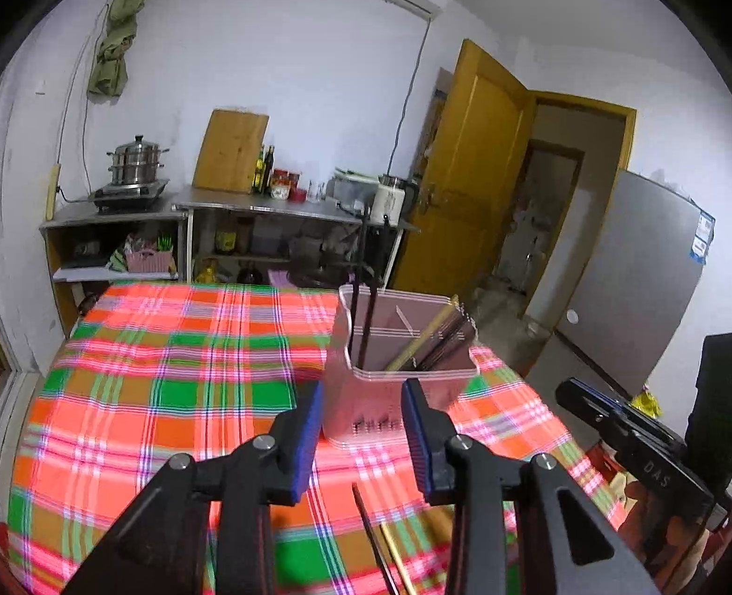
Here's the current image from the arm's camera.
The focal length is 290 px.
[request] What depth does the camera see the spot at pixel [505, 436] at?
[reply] about 332 mm
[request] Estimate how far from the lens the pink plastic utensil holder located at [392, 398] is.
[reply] about 257 mm
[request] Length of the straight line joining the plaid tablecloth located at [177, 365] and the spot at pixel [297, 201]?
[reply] about 1268 mm
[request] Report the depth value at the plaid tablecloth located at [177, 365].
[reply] about 289 mm
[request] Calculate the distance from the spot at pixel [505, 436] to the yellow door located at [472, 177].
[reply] about 1616 mm
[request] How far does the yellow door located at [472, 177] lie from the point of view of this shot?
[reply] about 1574 mm
